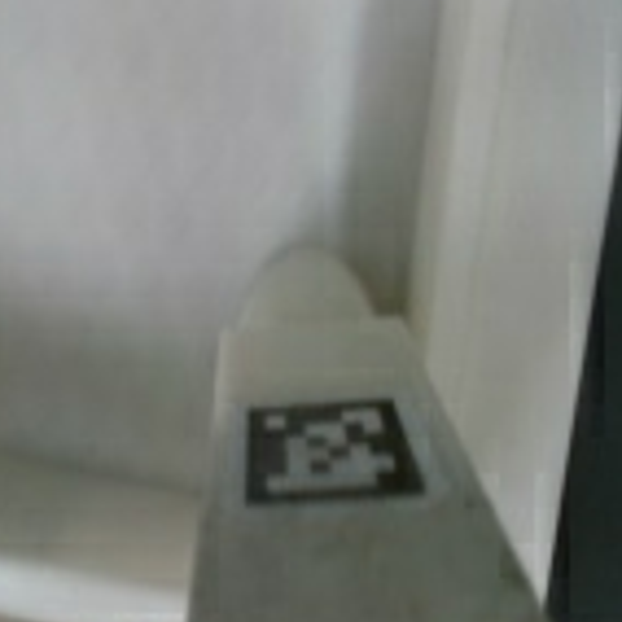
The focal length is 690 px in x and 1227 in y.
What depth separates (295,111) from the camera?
14.0 centimetres

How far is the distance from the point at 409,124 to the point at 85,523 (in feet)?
0.260

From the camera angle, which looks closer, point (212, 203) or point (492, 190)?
point (492, 190)

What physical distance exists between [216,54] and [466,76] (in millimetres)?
51

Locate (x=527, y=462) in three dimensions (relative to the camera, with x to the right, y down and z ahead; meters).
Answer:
(0.039, 0.015, 0.125)

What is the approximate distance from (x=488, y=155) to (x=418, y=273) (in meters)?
0.025

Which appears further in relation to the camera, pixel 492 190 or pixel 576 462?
pixel 576 462

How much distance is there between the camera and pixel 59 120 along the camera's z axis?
14.0 centimetres

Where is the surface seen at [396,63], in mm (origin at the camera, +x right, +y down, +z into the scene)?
(17, -28, 139)

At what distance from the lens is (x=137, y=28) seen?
0.137 m

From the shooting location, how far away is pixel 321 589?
0.215 ft

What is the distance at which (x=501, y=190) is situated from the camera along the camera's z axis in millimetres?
117

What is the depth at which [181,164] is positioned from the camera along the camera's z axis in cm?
14.1

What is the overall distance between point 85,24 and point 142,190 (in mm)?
21

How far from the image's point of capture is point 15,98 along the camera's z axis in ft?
0.455

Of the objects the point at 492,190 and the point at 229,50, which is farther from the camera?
the point at 229,50

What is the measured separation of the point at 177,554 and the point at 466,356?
60mm

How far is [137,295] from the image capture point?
14.5 cm

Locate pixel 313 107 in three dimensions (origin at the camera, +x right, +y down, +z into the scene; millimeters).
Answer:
(0, -23, 140)

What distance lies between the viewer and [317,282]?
0.139m

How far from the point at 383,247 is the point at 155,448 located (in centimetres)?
5.5
